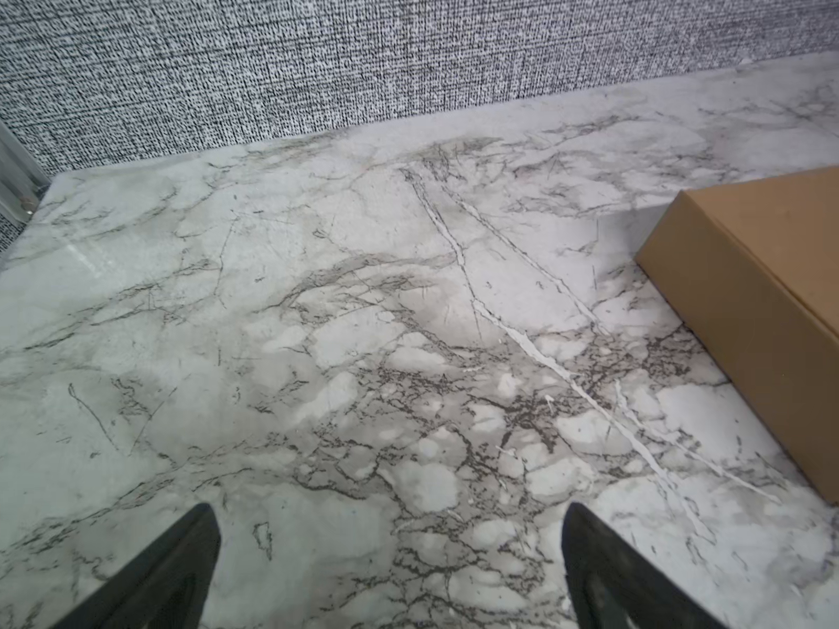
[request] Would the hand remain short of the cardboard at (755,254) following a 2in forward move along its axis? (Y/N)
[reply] Y
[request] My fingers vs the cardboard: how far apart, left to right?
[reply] 7.3in to the right
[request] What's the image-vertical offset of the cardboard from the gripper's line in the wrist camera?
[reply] 1.5in up
